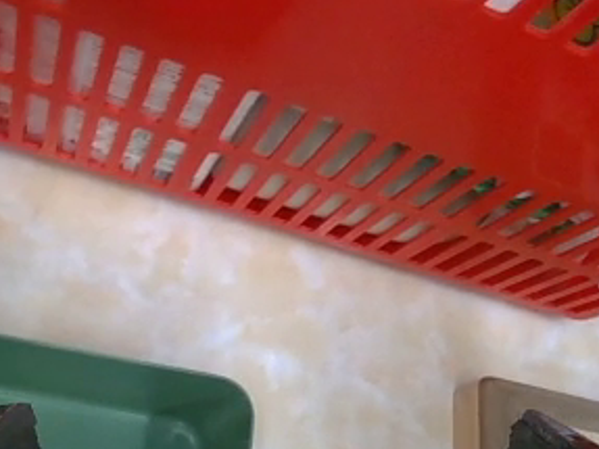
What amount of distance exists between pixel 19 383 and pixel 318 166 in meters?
0.15

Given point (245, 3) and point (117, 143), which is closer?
point (245, 3)

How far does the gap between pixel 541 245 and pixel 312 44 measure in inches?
6.53

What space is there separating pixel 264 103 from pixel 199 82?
2.6 cm

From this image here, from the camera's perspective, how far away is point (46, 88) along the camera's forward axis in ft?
1.04

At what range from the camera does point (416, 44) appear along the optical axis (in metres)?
0.27

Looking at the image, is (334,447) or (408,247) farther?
(408,247)

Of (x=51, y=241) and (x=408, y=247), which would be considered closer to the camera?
(x=51, y=241)

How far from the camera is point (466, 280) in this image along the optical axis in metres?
0.43

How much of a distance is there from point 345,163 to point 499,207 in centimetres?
7.1

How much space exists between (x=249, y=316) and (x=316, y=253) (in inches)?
2.11

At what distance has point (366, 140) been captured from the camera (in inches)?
13.87

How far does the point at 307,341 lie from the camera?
0.39 m

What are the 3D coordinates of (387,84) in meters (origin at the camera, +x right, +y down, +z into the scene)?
(0.030, -0.047, 0.289)

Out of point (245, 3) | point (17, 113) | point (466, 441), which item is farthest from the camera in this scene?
point (466, 441)

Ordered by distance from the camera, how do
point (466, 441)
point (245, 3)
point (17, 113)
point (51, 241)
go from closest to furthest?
point (245, 3) < point (17, 113) < point (51, 241) < point (466, 441)

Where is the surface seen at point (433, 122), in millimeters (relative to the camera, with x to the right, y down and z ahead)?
(48, -37, 307)

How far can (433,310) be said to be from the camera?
0.43 meters

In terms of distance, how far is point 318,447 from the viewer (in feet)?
1.21

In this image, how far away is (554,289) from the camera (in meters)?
0.43

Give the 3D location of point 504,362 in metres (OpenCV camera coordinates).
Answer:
(0.110, 0.074, 0.439)

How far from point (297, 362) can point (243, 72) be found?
0.498 feet

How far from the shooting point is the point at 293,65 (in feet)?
0.94
